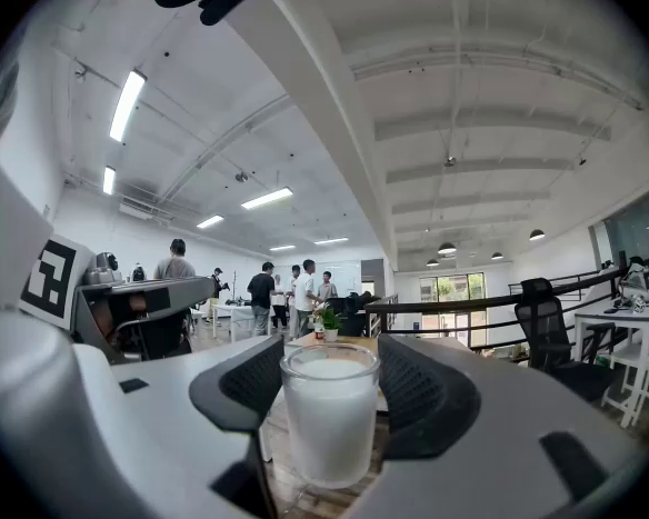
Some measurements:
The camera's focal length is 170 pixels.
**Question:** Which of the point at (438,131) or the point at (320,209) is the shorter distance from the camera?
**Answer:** The point at (438,131)

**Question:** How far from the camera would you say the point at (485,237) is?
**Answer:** About 17.8 feet

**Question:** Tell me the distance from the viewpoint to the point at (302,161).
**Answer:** About 10.3 feet

